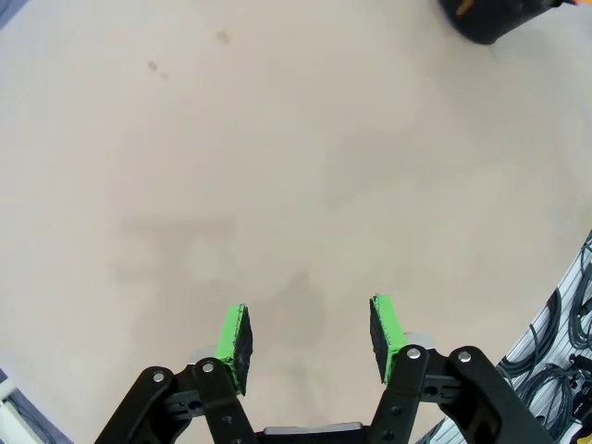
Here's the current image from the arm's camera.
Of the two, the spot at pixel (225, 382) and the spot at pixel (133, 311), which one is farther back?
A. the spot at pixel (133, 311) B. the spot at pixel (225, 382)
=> A.
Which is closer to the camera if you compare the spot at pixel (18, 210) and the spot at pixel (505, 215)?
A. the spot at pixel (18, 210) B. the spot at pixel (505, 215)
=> A.
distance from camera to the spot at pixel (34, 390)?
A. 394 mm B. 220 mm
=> B.
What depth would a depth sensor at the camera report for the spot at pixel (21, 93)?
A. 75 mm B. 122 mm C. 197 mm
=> C.
